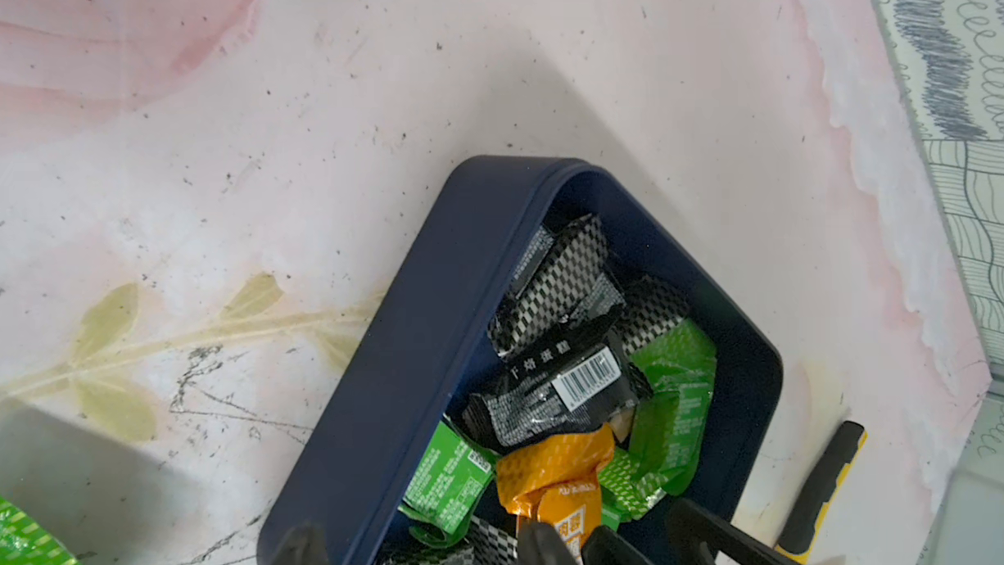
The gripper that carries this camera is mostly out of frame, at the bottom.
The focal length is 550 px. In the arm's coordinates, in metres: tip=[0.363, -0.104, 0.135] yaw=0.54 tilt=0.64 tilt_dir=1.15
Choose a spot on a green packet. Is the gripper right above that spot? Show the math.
Green packet: at (451, 477)
Going straight down, the gripper lands at: (248, 363)
Gap right in the picture ≈ 0.073 m
Gap up in the picture ≈ -0.051 m
Picture right, in the arm's axes = (cos(yaw), sin(yaw)) = (cos(0.54), sin(0.54)) = (0.858, 0.514)
Picture up, in the arm's axes = (-sin(yaw), cos(yaw)) = (-0.514, 0.858)
Move = gap right × picture right + gap up × picture up = 0.073 × (0.858, 0.514) + (-0.051) × (-0.514, 0.858) = (0.089, -0.006) m
Goal = tip + move = (0.363, -0.104) + (0.089, -0.006) = (0.452, -0.110) m
Distance to move = √(0.089² + (-0.006)²) = 0.089 m
Lined up (within 0.02 m)? 0.089 ≥ 0.02, so no
